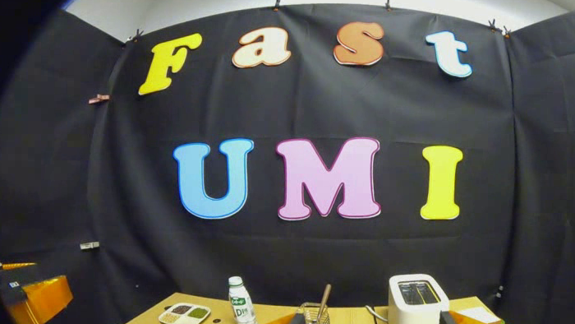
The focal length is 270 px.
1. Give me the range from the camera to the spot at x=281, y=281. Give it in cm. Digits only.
90.6
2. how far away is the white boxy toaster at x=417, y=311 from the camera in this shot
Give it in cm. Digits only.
42.3
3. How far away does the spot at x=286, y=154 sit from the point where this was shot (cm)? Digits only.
96.8
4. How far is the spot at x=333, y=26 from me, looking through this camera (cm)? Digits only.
104.4
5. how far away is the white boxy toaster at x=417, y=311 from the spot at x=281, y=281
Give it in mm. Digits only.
588
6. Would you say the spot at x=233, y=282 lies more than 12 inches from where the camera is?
yes
